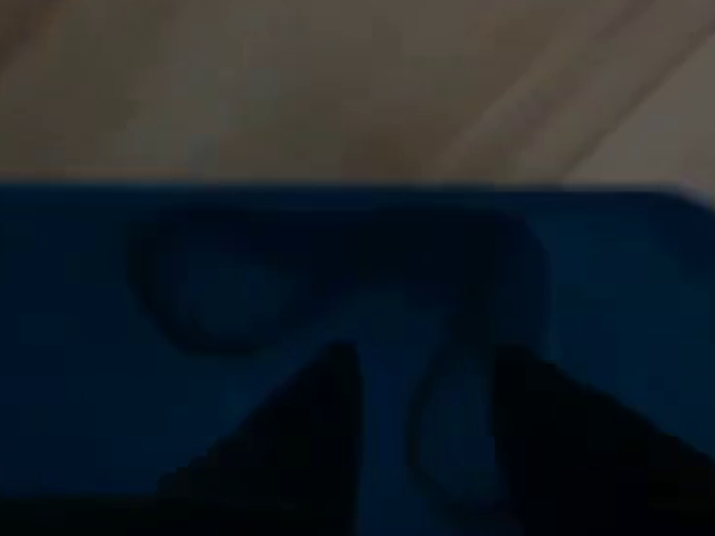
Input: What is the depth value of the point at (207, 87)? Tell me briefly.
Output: About 14.5 cm from the camera.
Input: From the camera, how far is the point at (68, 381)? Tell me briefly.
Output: 15.6 cm.
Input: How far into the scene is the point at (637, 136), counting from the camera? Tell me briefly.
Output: The camera is 14.7 cm from the point at (637, 136).
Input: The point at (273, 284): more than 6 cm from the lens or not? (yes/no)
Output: Yes.
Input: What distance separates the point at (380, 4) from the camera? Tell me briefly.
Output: Approximately 14.2 cm.
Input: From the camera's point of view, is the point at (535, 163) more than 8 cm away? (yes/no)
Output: Yes.
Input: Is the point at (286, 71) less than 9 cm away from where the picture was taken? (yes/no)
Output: No.
